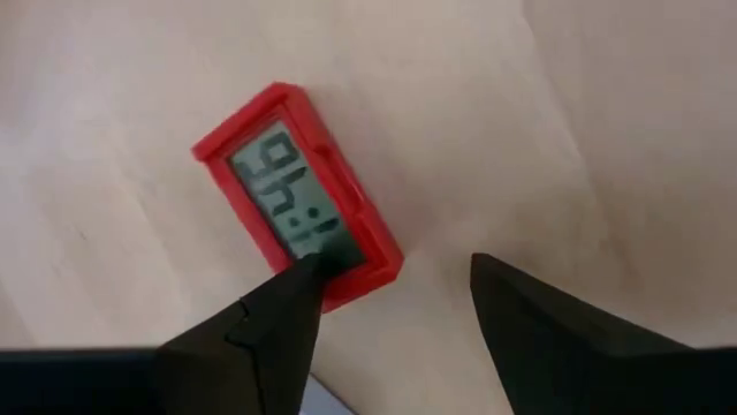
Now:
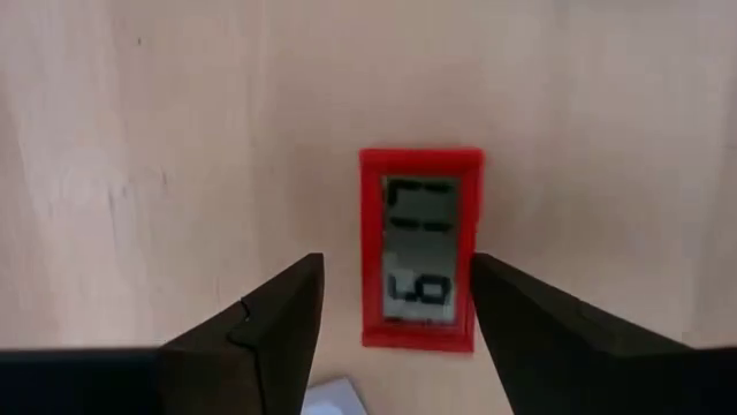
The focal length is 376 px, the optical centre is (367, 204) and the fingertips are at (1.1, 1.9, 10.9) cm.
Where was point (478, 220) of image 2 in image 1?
[331, 144]
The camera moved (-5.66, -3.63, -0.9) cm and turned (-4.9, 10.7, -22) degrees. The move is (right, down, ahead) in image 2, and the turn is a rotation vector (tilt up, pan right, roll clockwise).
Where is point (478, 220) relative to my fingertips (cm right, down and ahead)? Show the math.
In image 1: (331, 144)
Lens distortion: small
With the camera's turn undone = (331, 144) rotated by (4.9, -10.7, 22) degrees = (292, 85)
Disparity in x = 292 − 478 = -186 px
Pixels from centre = 292 − 367 = -75 px
Depth = (focal length × move right − pixels from centre × move ahead) ÷ disparity = (376 × (-5.66) − (-75) × (-0.9)) ÷ (-186) = (-2128.16 − 67.5) ÷ (-186) = -2195.66 ÷ (-186) = 11.8 cm
Right of the camera = (x − centre x) × depth ÷ focal length = (478 − 367) × 11.8 ÷ 376 = 3.5 cm
Down from the camera = (y − centre y) × depth ÷ focal length = (220 − 204) × 11.8 ÷ 376 = 0.5 cm
From the fingertips = (right, down, depth) − fingertips = (3.5, 0.5, 11.8) − (1.1, 1.9, 10.9) = (2.4, -1.4, 0.9) cm
Is that point where the fingertips would close? maybe
